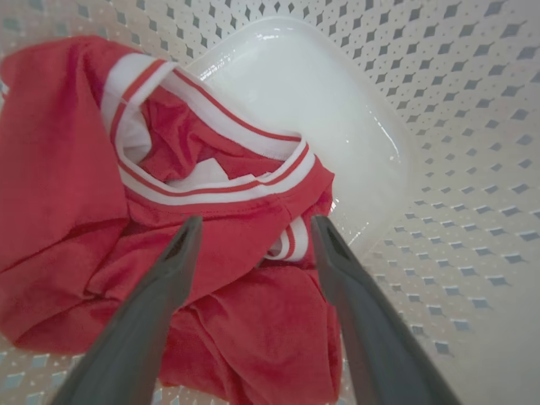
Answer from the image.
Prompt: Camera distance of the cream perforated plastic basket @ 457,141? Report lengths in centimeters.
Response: 17.1 centimeters.

